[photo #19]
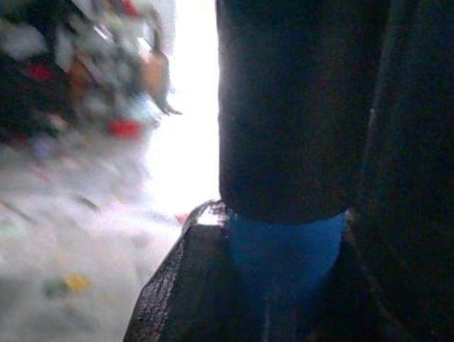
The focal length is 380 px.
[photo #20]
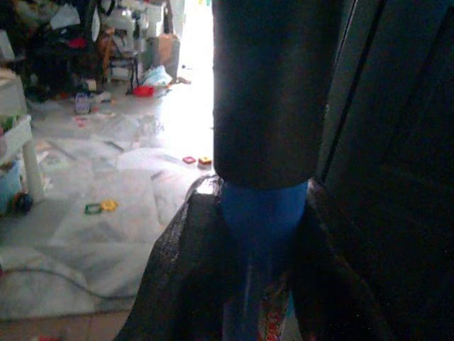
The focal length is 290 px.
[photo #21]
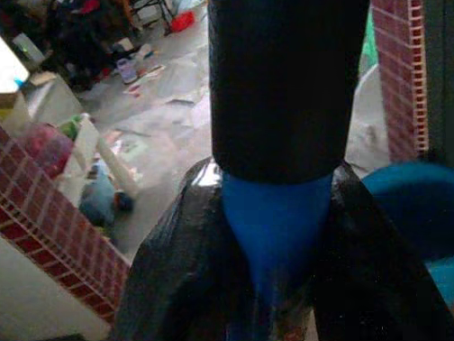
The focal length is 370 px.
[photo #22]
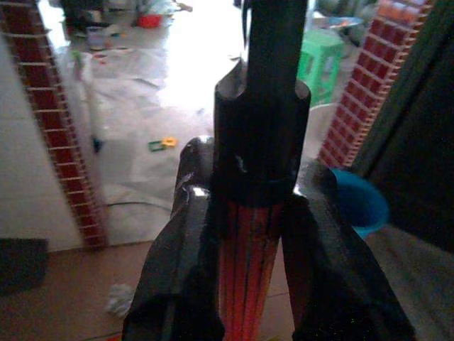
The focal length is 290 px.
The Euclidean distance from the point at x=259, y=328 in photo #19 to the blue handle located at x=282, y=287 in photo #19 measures 1 centimeter.
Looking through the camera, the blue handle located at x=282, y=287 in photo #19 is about 7 centimeters away.
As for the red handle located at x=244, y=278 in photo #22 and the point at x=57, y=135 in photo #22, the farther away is the point at x=57, y=135 in photo #22.
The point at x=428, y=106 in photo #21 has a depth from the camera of 80 centimeters.
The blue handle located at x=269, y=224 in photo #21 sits 6 centimeters from the camera.
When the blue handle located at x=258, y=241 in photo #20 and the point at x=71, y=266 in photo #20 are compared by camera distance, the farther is the point at x=71, y=266 in photo #20.
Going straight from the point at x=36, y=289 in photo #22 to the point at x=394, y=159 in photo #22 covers 122 centimeters.
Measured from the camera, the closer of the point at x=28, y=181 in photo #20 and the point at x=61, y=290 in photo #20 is the point at x=61, y=290 in photo #20.
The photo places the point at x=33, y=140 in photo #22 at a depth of 66 centimeters.
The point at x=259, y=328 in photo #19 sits 7 centimeters from the camera.
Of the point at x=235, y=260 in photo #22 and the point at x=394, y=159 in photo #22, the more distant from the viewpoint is the point at x=394, y=159 in photo #22.
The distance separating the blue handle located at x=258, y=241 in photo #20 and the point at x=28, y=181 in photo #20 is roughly 150 centimeters.
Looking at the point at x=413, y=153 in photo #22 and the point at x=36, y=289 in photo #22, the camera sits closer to the point at x=36, y=289 in photo #22.
